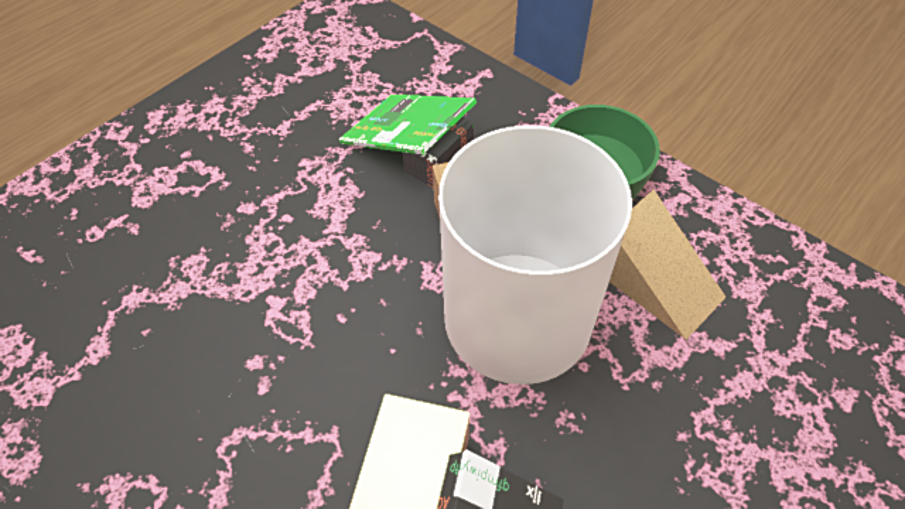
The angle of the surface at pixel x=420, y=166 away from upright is 1°.
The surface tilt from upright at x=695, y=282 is 56°.
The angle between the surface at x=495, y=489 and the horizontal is 39°.
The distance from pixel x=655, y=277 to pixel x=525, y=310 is 157 millimetres.
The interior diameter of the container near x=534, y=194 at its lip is 116 millimetres.
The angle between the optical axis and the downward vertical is 35°.
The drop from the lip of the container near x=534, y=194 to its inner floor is 151 millimetres.
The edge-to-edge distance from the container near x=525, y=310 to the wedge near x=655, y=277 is 21 millimetres.
